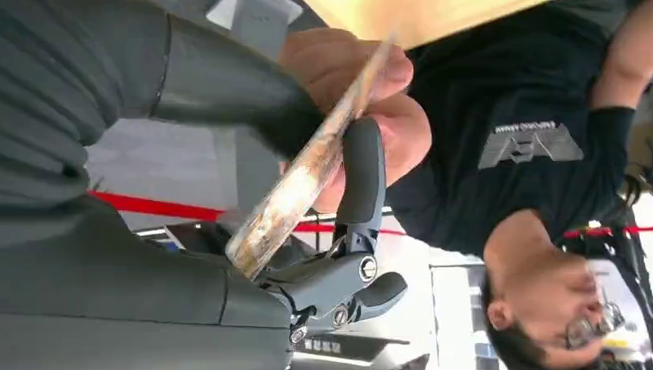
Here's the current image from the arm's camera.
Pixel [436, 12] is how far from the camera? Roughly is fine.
43 centimetres.
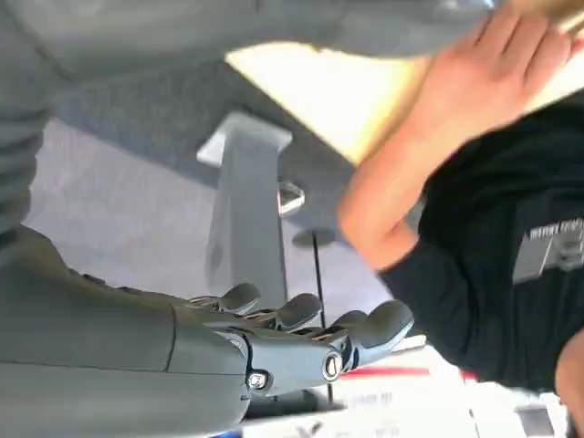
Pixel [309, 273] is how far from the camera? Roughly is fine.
307 centimetres.
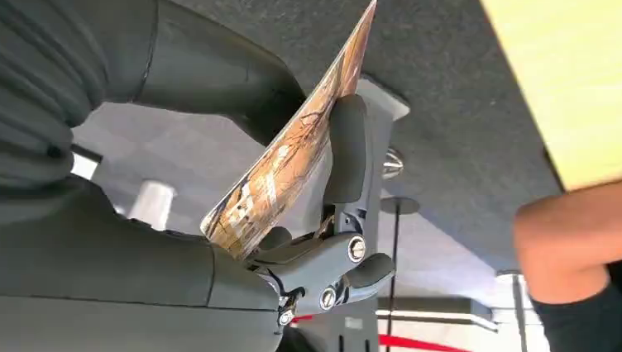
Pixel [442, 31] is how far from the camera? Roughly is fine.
112 centimetres.
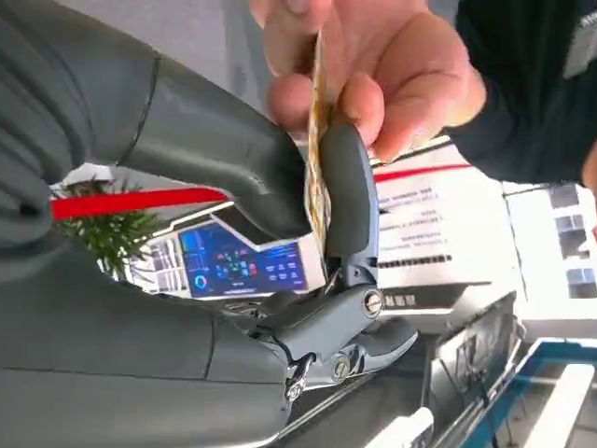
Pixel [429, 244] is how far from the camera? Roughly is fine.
544 centimetres.
